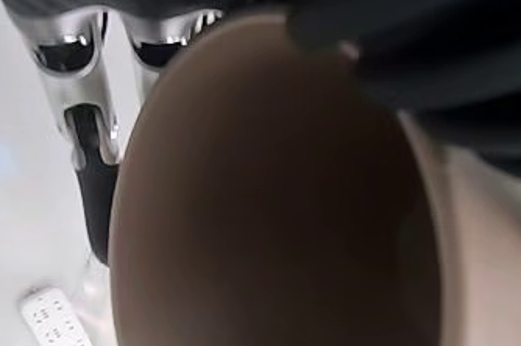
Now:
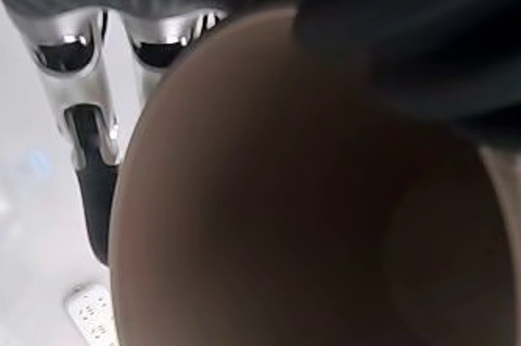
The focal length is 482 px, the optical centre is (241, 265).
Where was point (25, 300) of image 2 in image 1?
out of view
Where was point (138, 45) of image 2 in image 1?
on the gripper
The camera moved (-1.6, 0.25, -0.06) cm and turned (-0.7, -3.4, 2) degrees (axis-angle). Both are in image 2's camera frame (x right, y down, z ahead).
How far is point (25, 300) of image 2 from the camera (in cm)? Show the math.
In image 1: out of view, so can't triangulate
Estimated depth ≈ 78.1 cm
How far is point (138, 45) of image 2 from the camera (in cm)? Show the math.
In image 1: it moves with the camera, so can't triangulate
Estimated depth ≈ 11.1 cm
